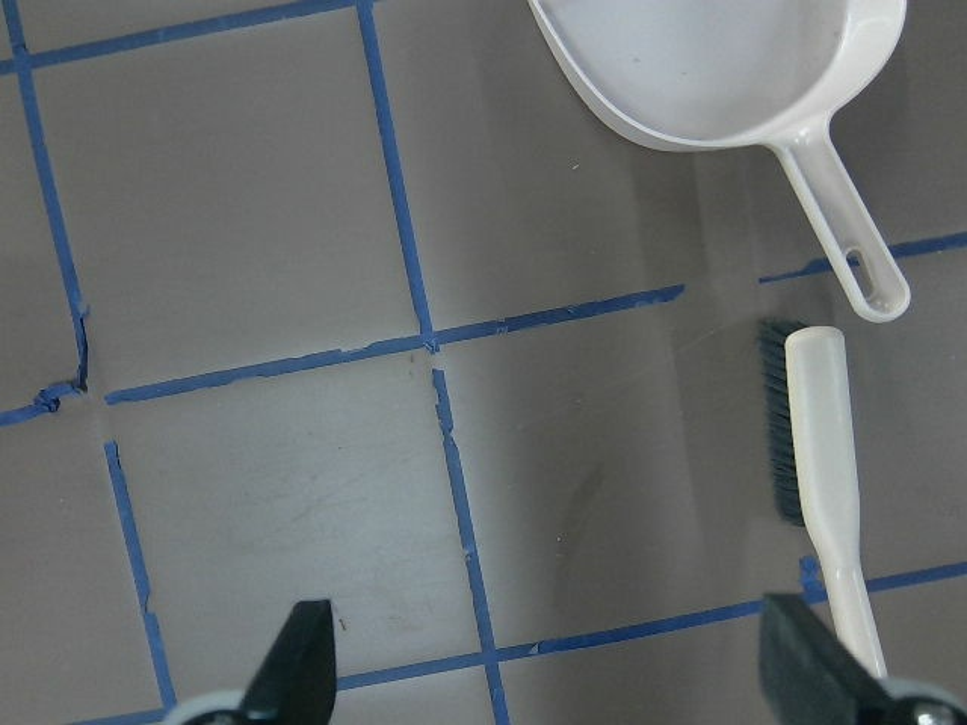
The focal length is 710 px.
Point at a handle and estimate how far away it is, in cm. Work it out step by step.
Position in the image: (843, 227)
Opposite edges: (798, 131), (888, 319)
Size in the image = √((888 − 798)² + (319 − 131)²) = 208 px
Real size ≈ 12.4 cm
Depth = focal length × real size / size in the image = 710 × 12.4 / 208 = 42.3 cm
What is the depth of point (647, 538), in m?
0.513
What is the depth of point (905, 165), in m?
0.481
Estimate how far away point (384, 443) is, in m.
0.502
